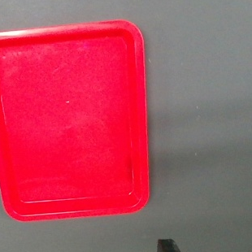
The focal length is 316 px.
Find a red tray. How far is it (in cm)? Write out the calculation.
Position in the image: (63, 118)
Edge pixels: (57, 26), (75, 217)
Span in the image = √((75 - 57)² + (217 - 26)²) = 192 px
Physical span ≈ 33.4 cm
Depth = focal length · physical span / span in the image = 316 · 33.4 / 192 = 55.0 cm
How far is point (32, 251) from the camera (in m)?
0.636
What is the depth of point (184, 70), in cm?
52.3
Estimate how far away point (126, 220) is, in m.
0.612
